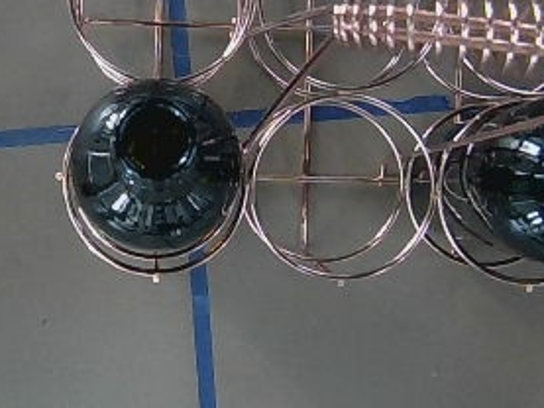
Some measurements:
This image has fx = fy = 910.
Distance, point <167, 128> to point <91, 216> in cm?
Answer: 10.7 centimeters
Please compare point <91, 216> and point <541, 297> and say which is nearer to the camera.
Answer: point <91, 216>
What depth would a depth sensor at the camera report for point <26, 291> in cm?
Answer: 52.2 centimeters
